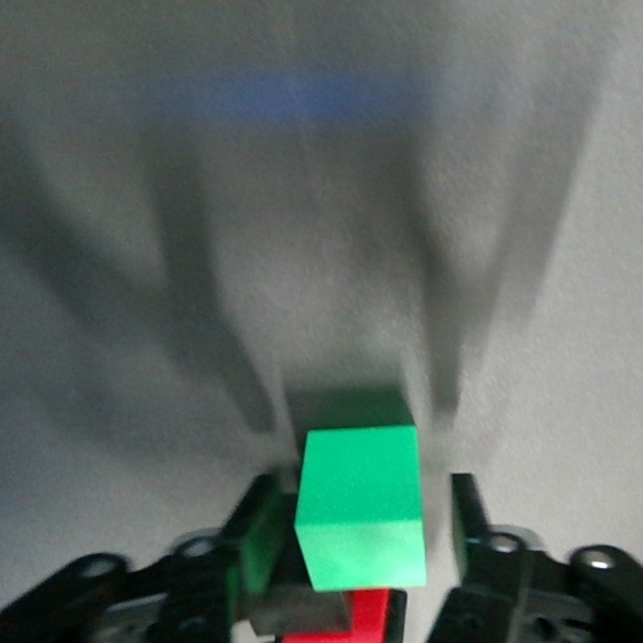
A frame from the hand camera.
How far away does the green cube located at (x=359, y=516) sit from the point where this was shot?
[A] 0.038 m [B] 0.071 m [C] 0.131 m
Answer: C
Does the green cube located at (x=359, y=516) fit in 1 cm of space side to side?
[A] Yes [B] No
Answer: B
